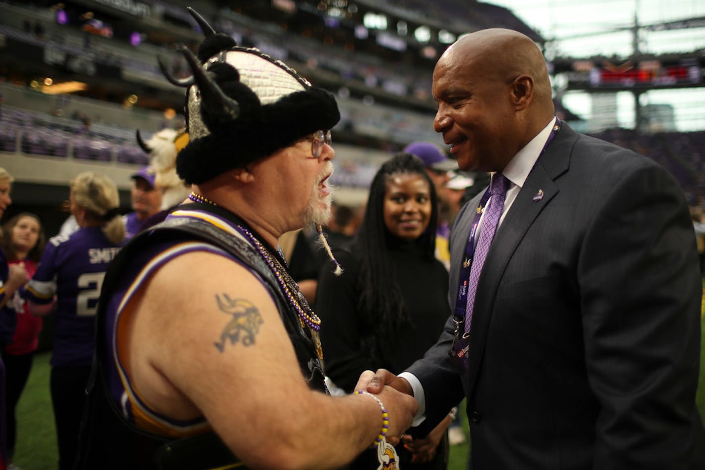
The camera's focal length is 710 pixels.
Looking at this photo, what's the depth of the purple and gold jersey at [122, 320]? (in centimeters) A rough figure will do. roughly 98 centimeters
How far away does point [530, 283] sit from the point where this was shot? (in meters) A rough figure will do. roughly 1.10 meters
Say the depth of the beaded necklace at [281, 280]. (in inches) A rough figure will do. roughly 44 inches
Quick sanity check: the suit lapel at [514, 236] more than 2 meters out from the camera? no
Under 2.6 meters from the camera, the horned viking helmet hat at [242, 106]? yes
